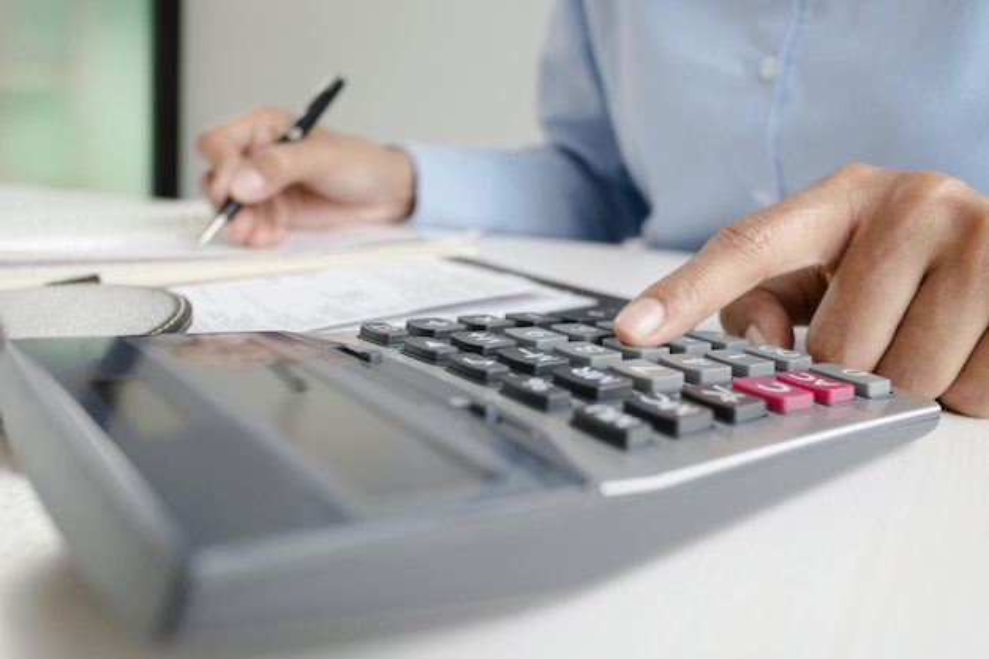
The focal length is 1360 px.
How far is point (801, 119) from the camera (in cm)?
59.4
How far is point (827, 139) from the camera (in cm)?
58.4
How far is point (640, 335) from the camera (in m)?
0.34
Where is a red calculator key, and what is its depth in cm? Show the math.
Position in the image: (820, 386)
Opposite edges: (778, 373), (853, 397)
Apparent size = √((853 - 778)² + (397 - 373)²) = 79 px
Actual size ≈ 1.9 cm
Depth = focal length × actual size / apparent size = 1360 × 1.9 / 79 = 32.7 cm
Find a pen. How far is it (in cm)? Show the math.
Position in the image: (285, 138)
Opposite edges: (198, 245), (342, 78)
Apparent size = √((342 - 198)² + (245 - 78)²) = 221 px
Actual size ≈ 10.9 cm
Depth = focal length × actual size / apparent size = 1360 × 10.9 / 221 = 67.1 cm
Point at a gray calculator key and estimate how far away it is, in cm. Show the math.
Position in the image: (670, 413)
Opposite edges: (624, 403), (713, 424)
Apparent size = √((713 - 624)² + (424 - 403)²) = 91 px
Actual size ≈ 1.9 cm
Depth = focal length × actual size / apparent size = 1360 × 1.9 / 91 = 28.4 cm
